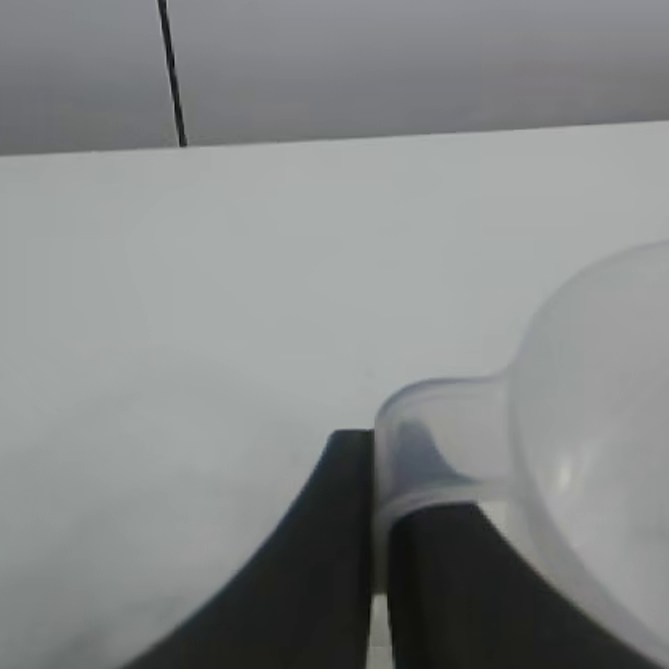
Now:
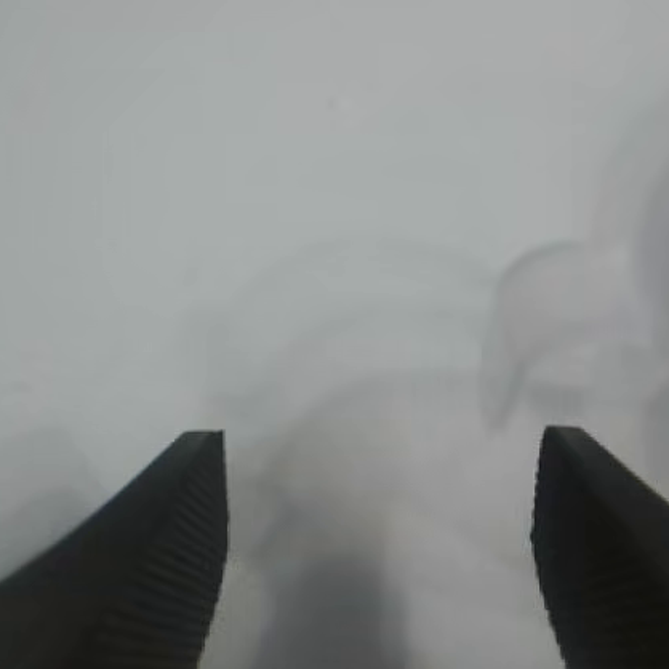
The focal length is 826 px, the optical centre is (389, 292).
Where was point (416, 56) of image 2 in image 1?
[455, 328]
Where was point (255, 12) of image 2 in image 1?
[310, 277]
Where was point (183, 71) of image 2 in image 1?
[244, 338]
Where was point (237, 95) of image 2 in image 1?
[292, 365]
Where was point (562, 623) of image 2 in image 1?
on the gripper
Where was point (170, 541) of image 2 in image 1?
on the gripper
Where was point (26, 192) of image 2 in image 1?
[99, 466]
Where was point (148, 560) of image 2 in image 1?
on the gripper
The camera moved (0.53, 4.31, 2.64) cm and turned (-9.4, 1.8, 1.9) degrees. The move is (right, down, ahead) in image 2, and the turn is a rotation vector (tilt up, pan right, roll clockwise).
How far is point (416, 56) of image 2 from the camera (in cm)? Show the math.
Match in image 1: (455, 328)
Lens distortion: small
Without the rotation = (455, 328) rotated by (9.4, -1.8, -1.9) degrees = (428, 190)
Parallax in y = 190 − 56 = 134 px
Pixels from centre = 190 − 292 = -102 px
Depth = (focal length × move down − pixels from centre × move ahead) ÷ parallax = (826 × 4.31 − (-102) × 2.64) ÷ 134 = (3560.06 − (-269.28)) ÷ 134 = 3829.34 ÷ 134 = 28.6 cm
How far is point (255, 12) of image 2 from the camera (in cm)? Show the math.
Match in image 1: (310, 277)
Lens distortion: small
Without the rotation = (310, 277) rotated by (9.4, -1.8, -1.9) degrees = (279, 143)
Parallax in y = 143 − 12 = 131 px
Pixels from centre = 143 − 292 = -149 px
Depth = (focal length × move down − pixels from centre × move ahead) ÷ parallax = (826 × 4.31 − (-149) × 2.64) ÷ 131 = (3560.06 − (-393.36)) ÷ 131 = 3953.42 ÷ 131 = 30.2 cm
